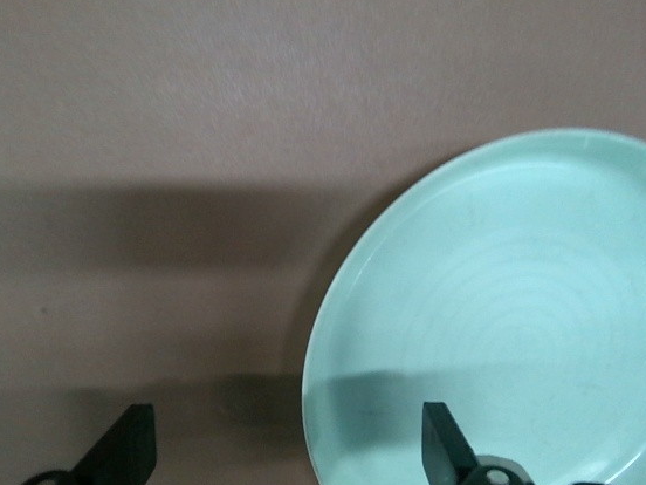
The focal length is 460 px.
Query: What's the spatial distance between the pale green plate @ x=513, y=332 and the spot at x=66, y=96? Give it in inches.
Result: The actual distance between the pale green plate @ x=513, y=332 and the spot at x=66, y=96 is close to 7.1 in.
Query: What's the spatial distance between the spot at x=534, y=479 and the spot at x=21, y=163? Give it in inches.
Result: The actual distance between the spot at x=534, y=479 and the spot at x=21, y=163 is close to 9.2 in.
Query: What's the spatial distance between the spot at x=158, y=90 and the spot at x=104, y=97? Give it in inches.
Result: The actual distance between the spot at x=158, y=90 and the spot at x=104, y=97 is close to 0.7 in.
Query: What's the spatial distance between the spot at x=187, y=289 and the spot at x=0, y=405? Give it in inches.
Result: The actual distance between the spot at x=187, y=289 and the spot at x=0, y=405 is close to 3.0 in.
Query: Find the depth of the spot at x=104, y=97. Give it in inches.
Result: In camera coordinates, the spot at x=104, y=97 has a depth of 5.6 in.
